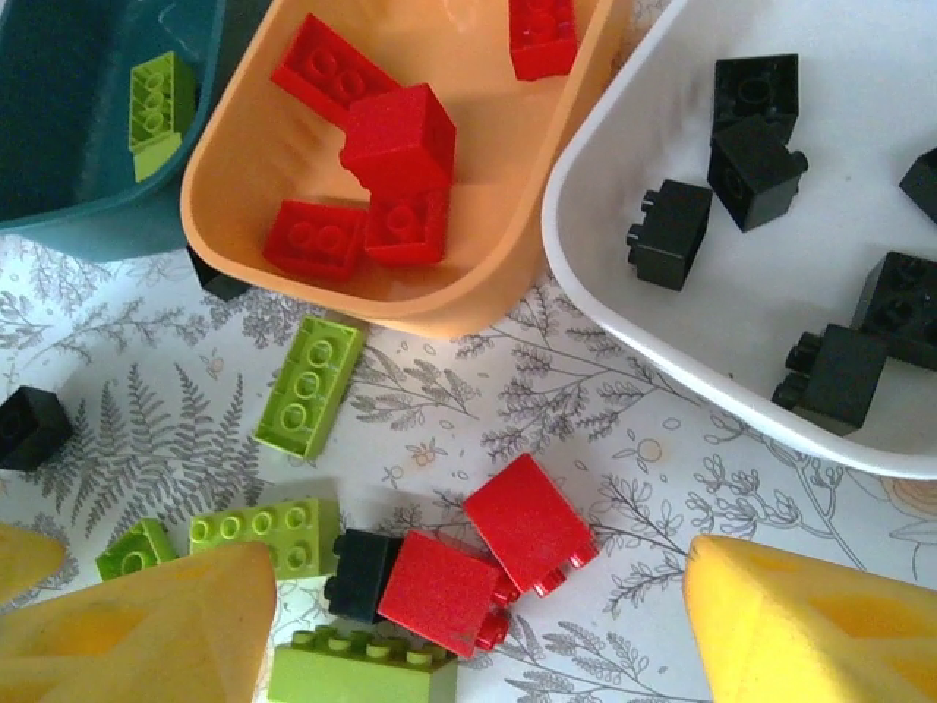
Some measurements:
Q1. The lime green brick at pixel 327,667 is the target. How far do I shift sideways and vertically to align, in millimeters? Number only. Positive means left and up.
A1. [54, -120]

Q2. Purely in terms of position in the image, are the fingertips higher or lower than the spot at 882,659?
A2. higher

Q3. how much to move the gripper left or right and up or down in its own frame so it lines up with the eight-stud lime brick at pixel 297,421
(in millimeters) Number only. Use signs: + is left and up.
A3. [82, -71]

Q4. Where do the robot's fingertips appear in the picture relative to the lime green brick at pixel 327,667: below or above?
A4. above

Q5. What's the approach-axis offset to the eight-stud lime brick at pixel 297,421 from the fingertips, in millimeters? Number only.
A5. 160

